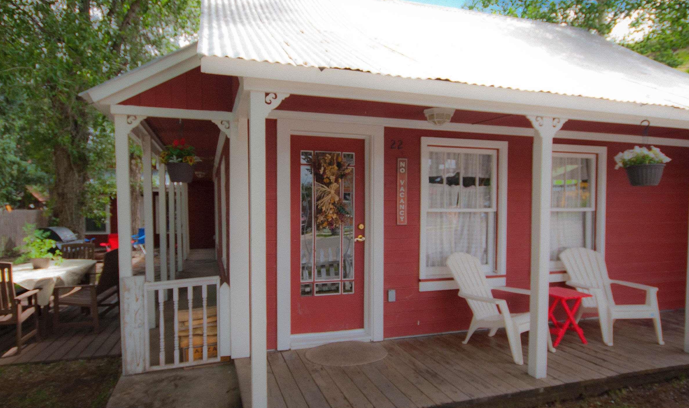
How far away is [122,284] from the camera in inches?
136

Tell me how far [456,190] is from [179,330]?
3.15 meters

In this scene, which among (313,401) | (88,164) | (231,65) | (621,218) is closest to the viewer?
(231,65)

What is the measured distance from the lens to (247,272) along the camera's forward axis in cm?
364

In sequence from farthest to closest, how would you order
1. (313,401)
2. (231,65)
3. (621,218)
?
(621,218) > (313,401) > (231,65)

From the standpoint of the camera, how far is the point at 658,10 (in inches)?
441

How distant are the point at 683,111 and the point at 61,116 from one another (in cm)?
1079

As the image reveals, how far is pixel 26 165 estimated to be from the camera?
12489 millimetres

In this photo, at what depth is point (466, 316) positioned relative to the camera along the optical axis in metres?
4.49

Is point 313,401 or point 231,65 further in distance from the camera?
point 313,401

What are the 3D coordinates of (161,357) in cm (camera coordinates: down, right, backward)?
(134, -161, -356)

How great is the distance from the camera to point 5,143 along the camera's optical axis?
35.6 feet

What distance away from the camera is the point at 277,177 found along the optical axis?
377cm

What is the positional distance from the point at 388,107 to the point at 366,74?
3.31ft

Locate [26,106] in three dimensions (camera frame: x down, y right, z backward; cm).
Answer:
(-224, -730, -894)

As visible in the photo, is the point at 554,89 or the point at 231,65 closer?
the point at 231,65

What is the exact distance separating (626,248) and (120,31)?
937 cm

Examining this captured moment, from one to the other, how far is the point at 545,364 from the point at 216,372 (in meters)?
2.76

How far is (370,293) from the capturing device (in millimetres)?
4119

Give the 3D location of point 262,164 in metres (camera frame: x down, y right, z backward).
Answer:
(-0.26, -0.54, -2.63)

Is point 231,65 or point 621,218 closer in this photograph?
point 231,65

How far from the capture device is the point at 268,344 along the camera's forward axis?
3.86 metres

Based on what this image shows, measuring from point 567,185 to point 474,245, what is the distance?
4.88ft
